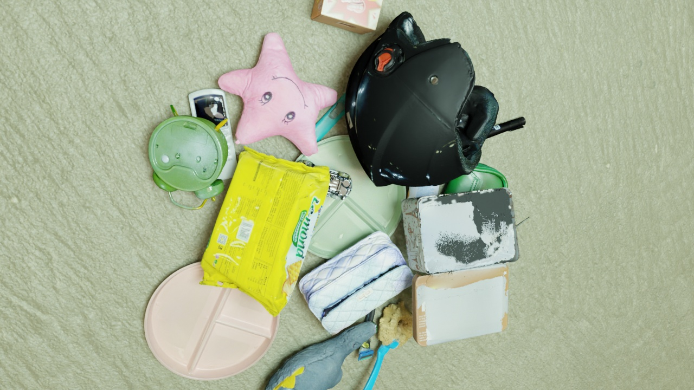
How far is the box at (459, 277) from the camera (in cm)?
85.0
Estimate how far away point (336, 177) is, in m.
0.827
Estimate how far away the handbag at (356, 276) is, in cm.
89.8
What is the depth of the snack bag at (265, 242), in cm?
79.2
